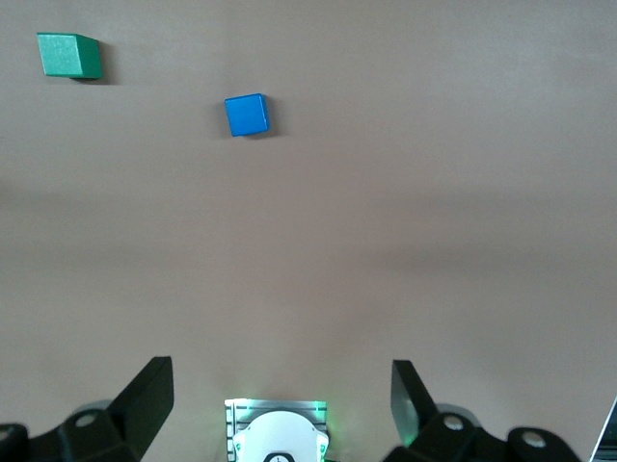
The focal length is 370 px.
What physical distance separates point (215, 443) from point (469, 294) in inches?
22.60

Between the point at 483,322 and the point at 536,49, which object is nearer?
the point at 536,49

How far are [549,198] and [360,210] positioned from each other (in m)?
0.306

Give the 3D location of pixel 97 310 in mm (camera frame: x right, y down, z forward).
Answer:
(-370, 135, 642)

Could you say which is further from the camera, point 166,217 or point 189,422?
point 189,422

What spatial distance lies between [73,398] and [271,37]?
0.734 meters

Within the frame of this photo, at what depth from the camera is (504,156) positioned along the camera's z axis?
22.46 inches

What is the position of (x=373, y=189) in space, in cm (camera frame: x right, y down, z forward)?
(9.7, -6.8, 58.3)

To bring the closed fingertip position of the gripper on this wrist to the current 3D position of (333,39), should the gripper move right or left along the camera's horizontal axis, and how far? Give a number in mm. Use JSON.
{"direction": "right", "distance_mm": 41}

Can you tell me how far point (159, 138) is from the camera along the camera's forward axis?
55.0cm

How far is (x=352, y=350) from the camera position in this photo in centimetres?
68.0

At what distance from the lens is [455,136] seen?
0.559 metres

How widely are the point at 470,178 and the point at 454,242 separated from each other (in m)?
0.107

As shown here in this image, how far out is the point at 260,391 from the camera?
706 mm

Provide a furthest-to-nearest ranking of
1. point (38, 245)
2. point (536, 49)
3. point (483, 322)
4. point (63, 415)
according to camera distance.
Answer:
1. point (63, 415)
2. point (483, 322)
3. point (38, 245)
4. point (536, 49)

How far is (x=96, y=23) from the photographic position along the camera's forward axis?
1.639ft

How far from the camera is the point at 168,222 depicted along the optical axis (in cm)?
59.3

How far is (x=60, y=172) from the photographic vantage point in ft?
1.846

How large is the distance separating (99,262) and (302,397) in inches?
17.28

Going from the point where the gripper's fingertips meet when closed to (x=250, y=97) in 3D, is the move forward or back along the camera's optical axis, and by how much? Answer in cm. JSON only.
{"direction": "forward", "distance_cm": 32.8}

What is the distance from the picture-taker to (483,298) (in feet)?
2.135

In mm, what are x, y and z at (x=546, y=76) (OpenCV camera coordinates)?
(340, -226, 534)

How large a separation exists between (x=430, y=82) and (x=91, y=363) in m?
0.748

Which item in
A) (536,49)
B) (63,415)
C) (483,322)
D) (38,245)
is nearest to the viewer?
(536,49)

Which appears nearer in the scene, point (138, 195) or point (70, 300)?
point (138, 195)

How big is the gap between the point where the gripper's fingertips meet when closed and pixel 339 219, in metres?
0.445

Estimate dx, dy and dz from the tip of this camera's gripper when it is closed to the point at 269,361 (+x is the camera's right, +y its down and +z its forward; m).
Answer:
(-0.066, 0.177, 0.520)
